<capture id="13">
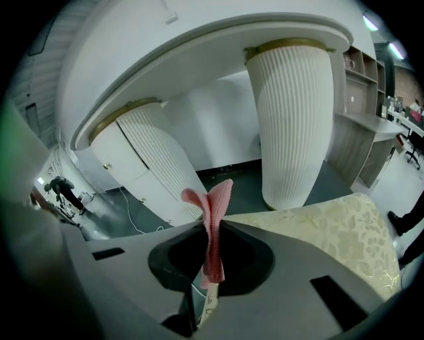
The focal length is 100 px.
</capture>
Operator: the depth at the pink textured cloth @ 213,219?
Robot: 3.5 inches.
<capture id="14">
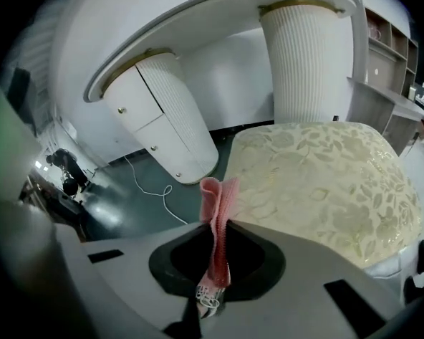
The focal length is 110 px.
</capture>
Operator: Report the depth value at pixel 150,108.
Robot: 14.8 inches.
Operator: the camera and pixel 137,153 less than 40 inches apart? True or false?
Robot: False.
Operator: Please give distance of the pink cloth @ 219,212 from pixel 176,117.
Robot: 19.0 inches.
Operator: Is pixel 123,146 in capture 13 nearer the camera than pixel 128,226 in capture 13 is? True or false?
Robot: True.
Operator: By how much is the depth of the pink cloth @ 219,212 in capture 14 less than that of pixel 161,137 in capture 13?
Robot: 11.5 inches.
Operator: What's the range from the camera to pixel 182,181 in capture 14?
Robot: 29.7 inches.
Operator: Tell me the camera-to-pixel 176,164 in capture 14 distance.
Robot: 24.4 inches.
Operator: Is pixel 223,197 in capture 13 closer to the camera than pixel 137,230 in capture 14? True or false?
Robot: True.
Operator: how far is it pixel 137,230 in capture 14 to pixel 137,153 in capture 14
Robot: 46.5 inches.
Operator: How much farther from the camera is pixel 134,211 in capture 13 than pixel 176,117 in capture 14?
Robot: 18.8 inches.
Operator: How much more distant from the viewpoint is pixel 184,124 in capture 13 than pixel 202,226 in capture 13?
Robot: 24.6 inches.
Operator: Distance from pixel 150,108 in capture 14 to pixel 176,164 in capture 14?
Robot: 13.0 inches.
